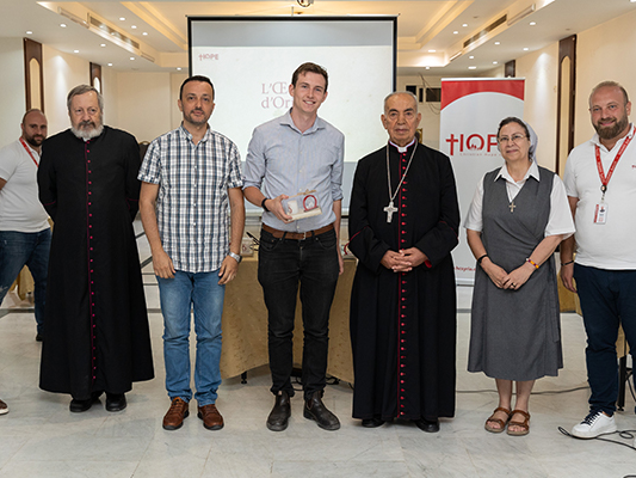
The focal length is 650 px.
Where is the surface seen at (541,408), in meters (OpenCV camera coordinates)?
(1.27, 0.96, 3.74)

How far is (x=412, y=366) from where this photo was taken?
3.27 metres

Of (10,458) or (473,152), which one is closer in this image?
(10,458)

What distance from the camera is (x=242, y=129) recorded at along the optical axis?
7094 millimetres

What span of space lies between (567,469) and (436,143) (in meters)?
16.7

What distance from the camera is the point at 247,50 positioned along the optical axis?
701 centimetres

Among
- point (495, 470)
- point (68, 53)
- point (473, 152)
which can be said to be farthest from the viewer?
point (68, 53)

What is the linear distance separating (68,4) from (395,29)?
206 inches

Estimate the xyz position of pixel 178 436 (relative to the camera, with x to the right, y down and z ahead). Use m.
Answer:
(-0.70, 1.00, 3.23)

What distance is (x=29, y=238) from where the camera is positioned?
453 cm

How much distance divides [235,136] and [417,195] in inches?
166

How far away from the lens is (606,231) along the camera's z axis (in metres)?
3.15

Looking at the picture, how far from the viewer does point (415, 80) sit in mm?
18249

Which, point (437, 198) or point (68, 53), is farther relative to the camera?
point (68, 53)

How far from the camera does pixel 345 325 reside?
3.92 m

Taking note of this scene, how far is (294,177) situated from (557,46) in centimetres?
1095

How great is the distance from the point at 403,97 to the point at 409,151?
10.5 inches

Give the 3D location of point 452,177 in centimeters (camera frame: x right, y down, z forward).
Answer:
(68, -31, 329)

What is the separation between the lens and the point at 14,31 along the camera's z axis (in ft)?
33.5

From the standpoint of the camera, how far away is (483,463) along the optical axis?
299 centimetres

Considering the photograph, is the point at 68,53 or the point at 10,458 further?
the point at 68,53

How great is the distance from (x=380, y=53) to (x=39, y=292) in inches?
170

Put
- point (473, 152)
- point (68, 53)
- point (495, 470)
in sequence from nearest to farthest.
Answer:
point (495, 470), point (473, 152), point (68, 53)
